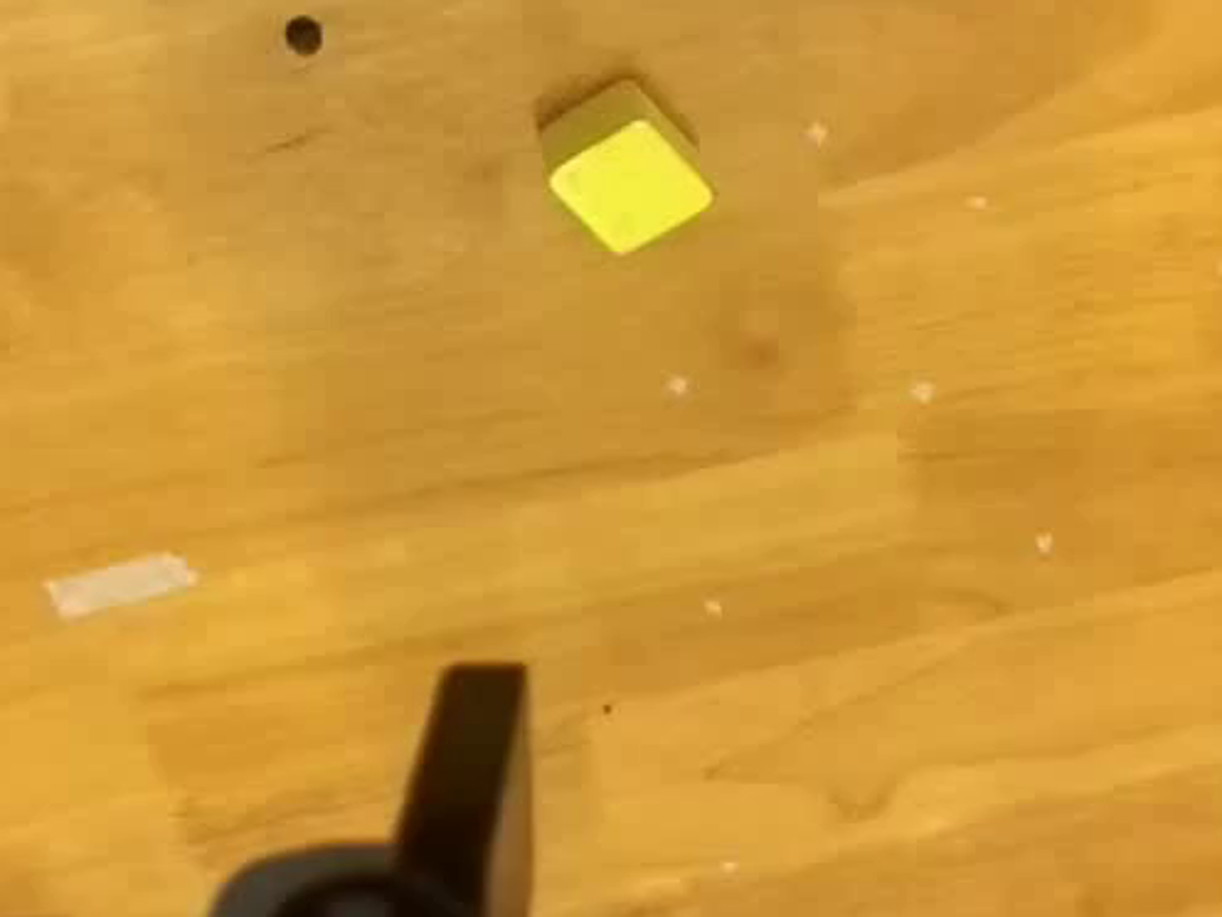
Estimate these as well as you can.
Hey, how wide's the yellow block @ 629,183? about 1.3 inches
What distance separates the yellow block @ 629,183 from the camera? about 17.6 inches
